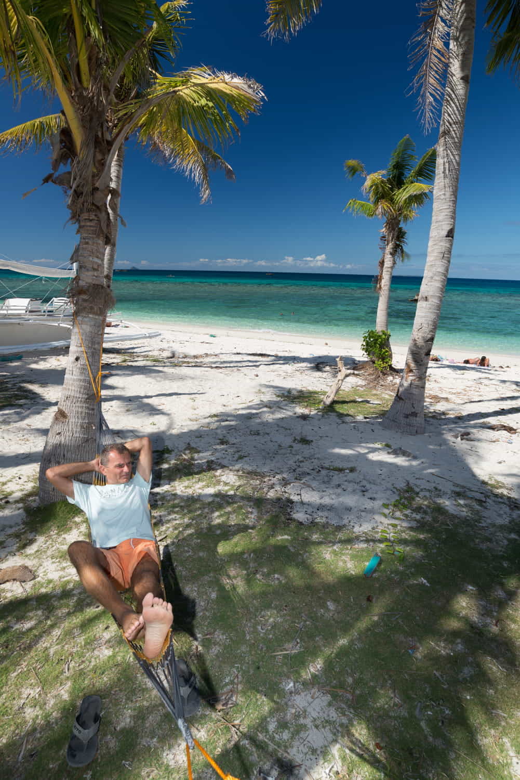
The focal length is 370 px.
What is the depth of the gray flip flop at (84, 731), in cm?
176.9
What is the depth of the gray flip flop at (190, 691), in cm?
199.5
